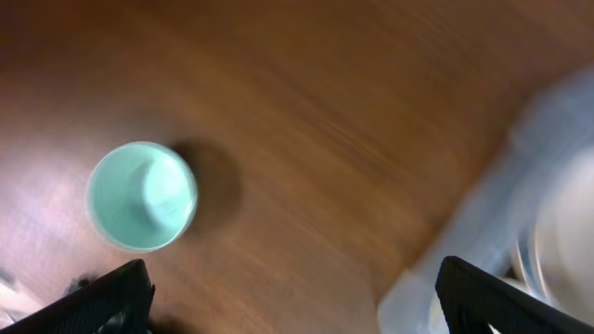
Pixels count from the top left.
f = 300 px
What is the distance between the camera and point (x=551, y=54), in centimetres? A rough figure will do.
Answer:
37 centimeters
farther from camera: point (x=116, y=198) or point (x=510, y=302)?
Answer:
point (x=116, y=198)
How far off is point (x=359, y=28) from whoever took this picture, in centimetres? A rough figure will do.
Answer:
37 centimeters
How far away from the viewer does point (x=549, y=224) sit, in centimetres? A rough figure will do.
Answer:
36 centimeters
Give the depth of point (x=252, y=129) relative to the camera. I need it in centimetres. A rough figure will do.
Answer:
38 centimeters
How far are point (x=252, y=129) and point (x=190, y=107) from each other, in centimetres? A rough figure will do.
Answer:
8 centimeters
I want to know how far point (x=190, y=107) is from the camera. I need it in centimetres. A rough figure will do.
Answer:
38 centimeters
